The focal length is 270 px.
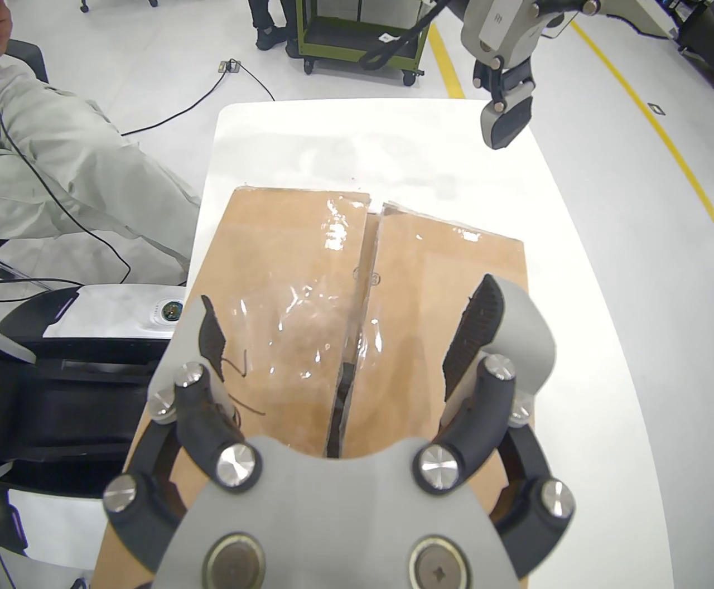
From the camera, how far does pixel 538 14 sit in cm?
15.1

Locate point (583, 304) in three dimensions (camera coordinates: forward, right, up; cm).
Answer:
(36.0, 34.4, -2.7)

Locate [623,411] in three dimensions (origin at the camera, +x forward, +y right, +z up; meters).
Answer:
(0.306, 0.358, -0.160)

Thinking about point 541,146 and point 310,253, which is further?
point 541,146

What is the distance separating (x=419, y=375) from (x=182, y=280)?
1035 millimetres

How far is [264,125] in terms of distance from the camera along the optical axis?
0.482 m

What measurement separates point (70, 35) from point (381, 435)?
2964 millimetres

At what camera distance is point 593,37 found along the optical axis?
5.891 ft

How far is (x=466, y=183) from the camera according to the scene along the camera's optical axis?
1.406ft

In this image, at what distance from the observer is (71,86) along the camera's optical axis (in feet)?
4.504

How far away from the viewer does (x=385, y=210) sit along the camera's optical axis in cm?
19.9

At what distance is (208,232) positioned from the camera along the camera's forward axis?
0.403 metres

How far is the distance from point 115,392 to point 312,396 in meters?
0.647

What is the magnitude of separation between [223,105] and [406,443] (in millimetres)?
1689

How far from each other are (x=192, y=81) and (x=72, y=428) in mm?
1663

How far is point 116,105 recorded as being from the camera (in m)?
1.311

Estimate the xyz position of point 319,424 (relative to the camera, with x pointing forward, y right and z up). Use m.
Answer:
(0.157, -0.014, -0.081)

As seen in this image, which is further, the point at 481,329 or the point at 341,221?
the point at 341,221

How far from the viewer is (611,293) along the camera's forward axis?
3.369 ft

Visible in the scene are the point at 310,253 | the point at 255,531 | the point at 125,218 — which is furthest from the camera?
the point at 125,218

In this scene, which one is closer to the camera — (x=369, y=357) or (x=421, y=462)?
(x=421, y=462)

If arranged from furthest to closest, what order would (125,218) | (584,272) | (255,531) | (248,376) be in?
(125,218)
(584,272)
(248,376)
(255,531)

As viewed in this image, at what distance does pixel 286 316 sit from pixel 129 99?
1864 mm
